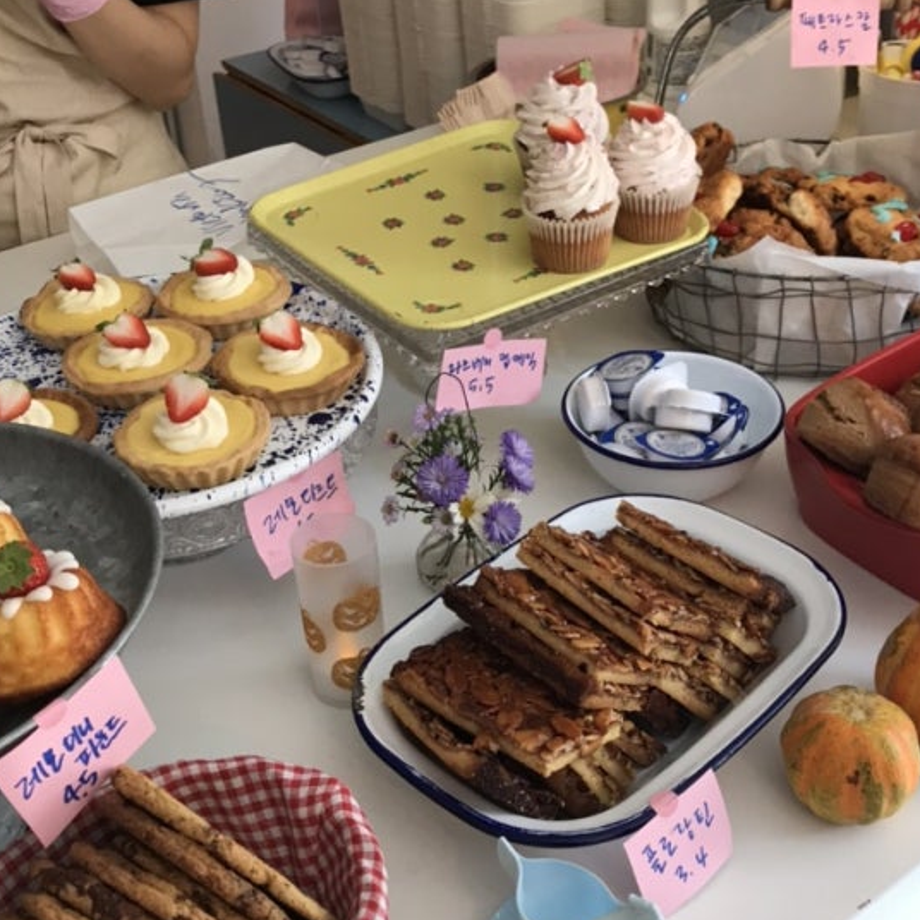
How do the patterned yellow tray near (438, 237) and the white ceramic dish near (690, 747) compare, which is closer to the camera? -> The white ceramic dish is closest.
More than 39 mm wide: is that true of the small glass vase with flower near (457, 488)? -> Yes
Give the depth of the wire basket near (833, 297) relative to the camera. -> Estimated at 132.9 cm.
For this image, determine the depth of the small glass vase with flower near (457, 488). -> About 118.4 cm.
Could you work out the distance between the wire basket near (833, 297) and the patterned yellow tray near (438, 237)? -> ~27.8 cm
